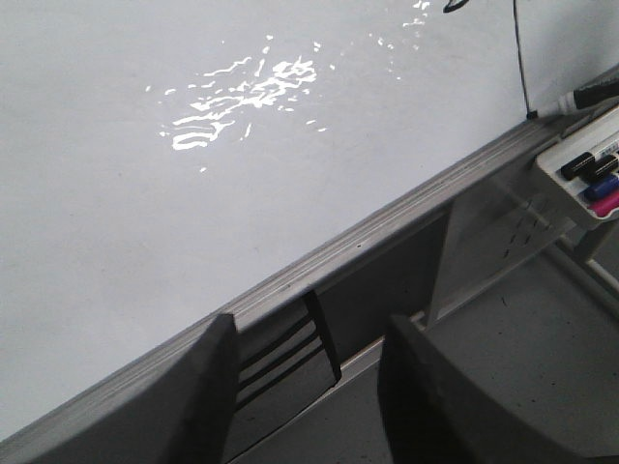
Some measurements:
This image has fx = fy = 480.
Point (472,435) sits 2.7 inches from the camera.
Along the depth axis, point (262,266) lies beyond point (7,49) by 2.4 inches.
In camera coordinates, point (459,140) has a depth of 12.0 inches.
